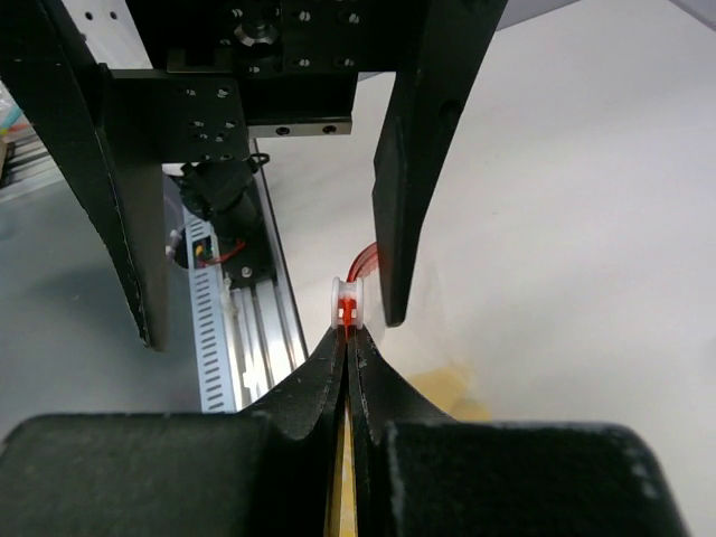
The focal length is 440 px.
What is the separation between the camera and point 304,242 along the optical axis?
0.589 m

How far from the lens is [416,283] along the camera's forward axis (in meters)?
0.523

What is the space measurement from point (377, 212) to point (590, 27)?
0.737m

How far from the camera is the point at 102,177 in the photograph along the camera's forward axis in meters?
0.127

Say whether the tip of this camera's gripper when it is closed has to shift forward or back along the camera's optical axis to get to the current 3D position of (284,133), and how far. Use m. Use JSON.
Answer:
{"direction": "forward", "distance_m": 0.040}

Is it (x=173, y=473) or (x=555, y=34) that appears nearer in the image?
(x=173, y=473)

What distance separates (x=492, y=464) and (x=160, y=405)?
55.0 centimetres

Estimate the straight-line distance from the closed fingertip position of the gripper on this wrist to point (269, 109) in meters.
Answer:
0.098

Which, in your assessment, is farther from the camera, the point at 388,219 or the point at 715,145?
the point at 715,145

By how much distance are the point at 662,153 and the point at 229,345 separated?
0.591m

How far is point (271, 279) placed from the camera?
0.567 m

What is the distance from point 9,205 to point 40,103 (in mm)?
840

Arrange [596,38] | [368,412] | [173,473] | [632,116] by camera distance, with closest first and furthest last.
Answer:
[173,473] → [368,412] → [632,116] → [596,38]

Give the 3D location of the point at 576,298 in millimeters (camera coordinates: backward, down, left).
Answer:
(-474, 28, -238)

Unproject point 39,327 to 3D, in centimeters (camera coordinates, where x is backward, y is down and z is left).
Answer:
(-60.5, 7.7, 44.4)

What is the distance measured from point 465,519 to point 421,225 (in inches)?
5.04

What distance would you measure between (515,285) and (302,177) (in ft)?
1.122

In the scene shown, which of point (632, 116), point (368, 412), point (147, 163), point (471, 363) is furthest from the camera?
point (632, 116)

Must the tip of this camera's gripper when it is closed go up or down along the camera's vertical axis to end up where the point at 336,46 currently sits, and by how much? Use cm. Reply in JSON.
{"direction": "up", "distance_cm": 9.2}

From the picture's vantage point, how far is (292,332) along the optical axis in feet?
1.709

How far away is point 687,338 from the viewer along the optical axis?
1.412 feet

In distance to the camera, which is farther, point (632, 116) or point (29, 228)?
point (29, 228)

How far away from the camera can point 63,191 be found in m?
0.750

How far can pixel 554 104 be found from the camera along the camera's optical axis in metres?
0.629

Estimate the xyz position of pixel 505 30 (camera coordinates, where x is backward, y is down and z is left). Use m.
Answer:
(-0.740, -0.412, -0.251)

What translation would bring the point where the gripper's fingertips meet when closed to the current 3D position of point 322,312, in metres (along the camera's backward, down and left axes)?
(-0.378, 0.028, 0.038)

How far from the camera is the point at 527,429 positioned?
0.034 m
